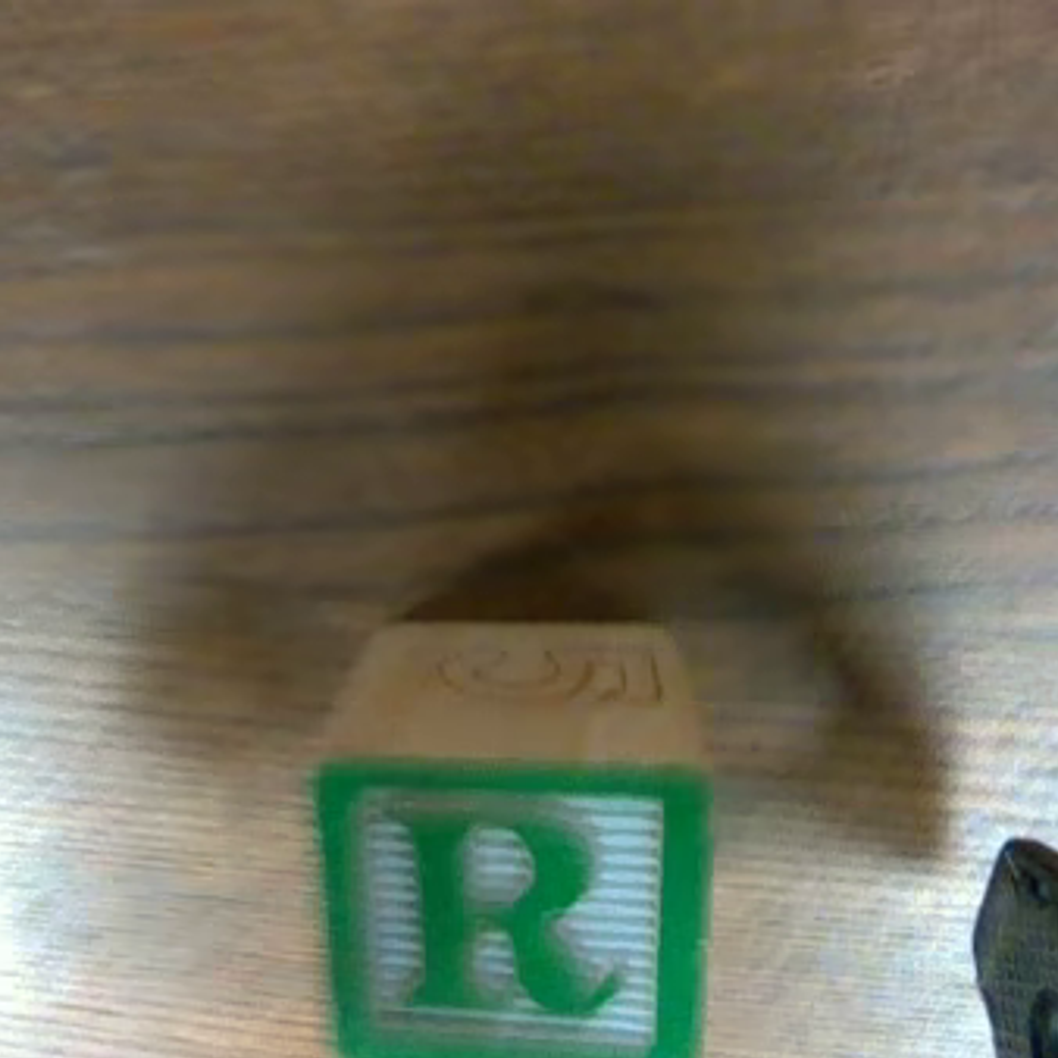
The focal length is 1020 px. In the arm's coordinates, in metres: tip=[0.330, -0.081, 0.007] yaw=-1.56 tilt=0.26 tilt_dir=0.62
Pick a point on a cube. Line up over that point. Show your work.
Cube: at (514, 787)
Going straight down, the gripper lands at: (406, 924)
Error right in the picture ≈ 0.010 m
Error up in the picture ≈ 0.021 m
Picture right, in the arm's axes = (cos(yaw), sin(yaw)) = (cos(-1.56), sin(-1.56)) = (0.011, -1.000)
Picture up, in the arm's axes = (-sin(yaw), cos(yaw)) = (1.000, 0.011)
Move = error right × picture right + error up × picture up = 0.010 × (0.011, -1.000) + 0.021 × (1.000, 0.011) = (0.021, -0.010) m
Goal = tip + move = (0.330, -0.081) + (0.021, -0.010) = (0.351, -0.091) m
Distance to move = √(0.021² + (-0.010)²) = 0.023 m
Already lined up (within 0.02 m)? 0.023 ≥ 0.02, so no
